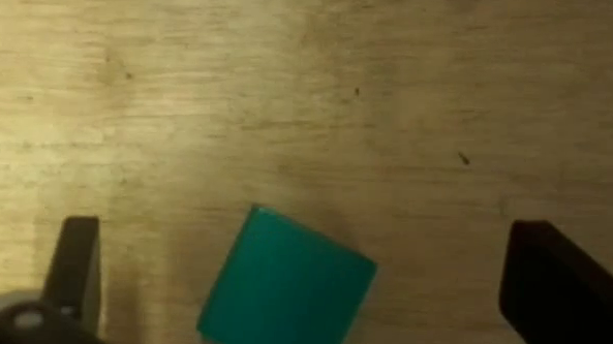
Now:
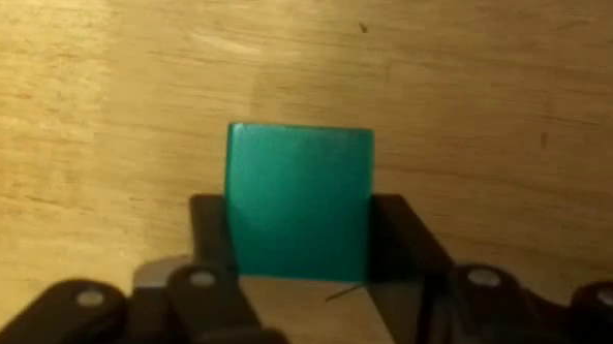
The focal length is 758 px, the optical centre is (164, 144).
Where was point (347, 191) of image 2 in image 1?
moved
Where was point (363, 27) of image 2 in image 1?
[464, 158]
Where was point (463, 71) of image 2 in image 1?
[594, 202]
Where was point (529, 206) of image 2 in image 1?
out of view
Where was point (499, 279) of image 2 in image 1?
on the gripper
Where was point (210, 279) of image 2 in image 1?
on the gripper
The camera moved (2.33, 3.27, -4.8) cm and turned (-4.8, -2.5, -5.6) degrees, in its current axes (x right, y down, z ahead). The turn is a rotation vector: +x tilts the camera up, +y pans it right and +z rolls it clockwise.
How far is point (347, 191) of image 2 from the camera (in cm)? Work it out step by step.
Match in image 1: it moved, so can't triangulate
Estimated depth ≈ 16.6 cm
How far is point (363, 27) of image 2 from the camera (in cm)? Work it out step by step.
Match in image 1: (464, 158)
Lens distortion: small
Without the rotation = (464, 158) rotated by (4.8, 2.5, 5.6) degrees = (503, 126)
Disparity in x = 503 − 363 = 140 px
Pixels from centre = 503 − 164 = 339 px
Depth = (focal length × move right − pixels from centre × move ahead) / disparity = (758 × 2.33 − 339 × (-4.8)) / 140 = (1766.14 − (-1627.2)) / 140 = 3393.34 / 140 = 24.2 cm
